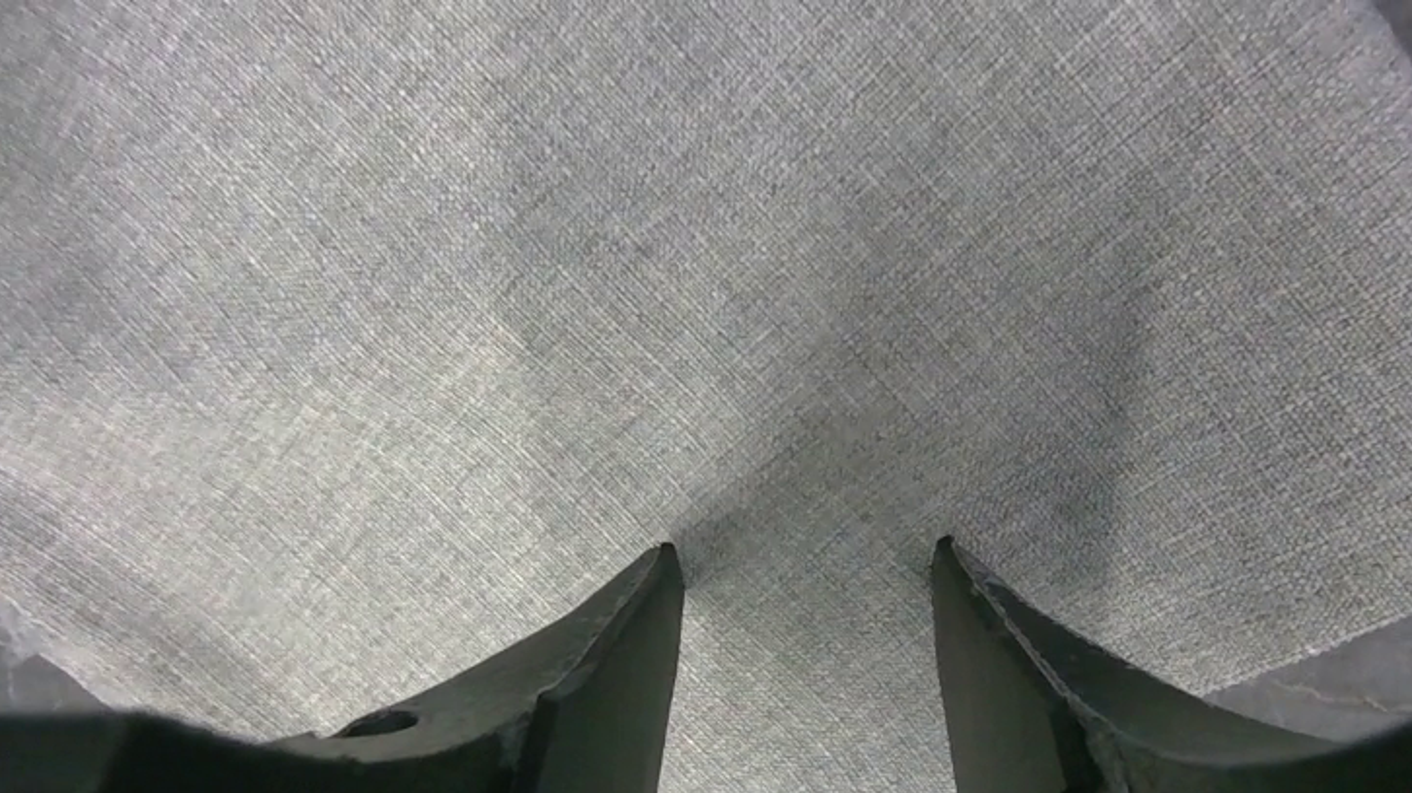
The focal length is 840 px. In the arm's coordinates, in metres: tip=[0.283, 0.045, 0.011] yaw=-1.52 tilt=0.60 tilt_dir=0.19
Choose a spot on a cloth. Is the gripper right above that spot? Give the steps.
Cloth: pixel (506, 290)
Where the gripper would land: (809, 549)
Offset right in the picture ≈ -0.053 m
Offset up in the picture ≈ 0.047 m
Picture right, in the arm's axes = (cos(yaw), sin(yaw)) = (cos(-1.52), sin(-1.52)) = (0.051, -0.999)
Picture up, in the arm's axes = (-sin(yaw), cos(yaw)) = (0.999, 0.051)
Move = offset right × picture right + offset up × picture up = -0.053 × (0.051, -0.999) + 0.047 × (0.999, 0.051) = (0.044, 0.055) m
New position = tip + move = (0.283, 0.045) + (0.044, 0.055) = (0.327, 0.100) m
Distance to move = √(0.044² + 0.055²) = 0.070 m
Lined up (within 0.02 m)? 0.070 ≥ 0.02, so no
